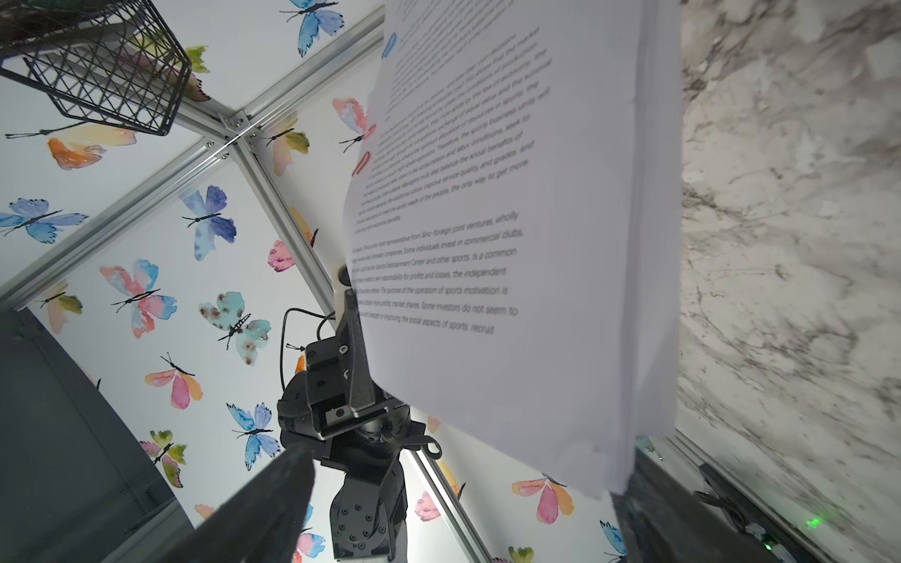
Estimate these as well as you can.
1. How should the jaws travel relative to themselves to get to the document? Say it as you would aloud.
right by two centimetres, up by six centimetres, forward by three centimetres
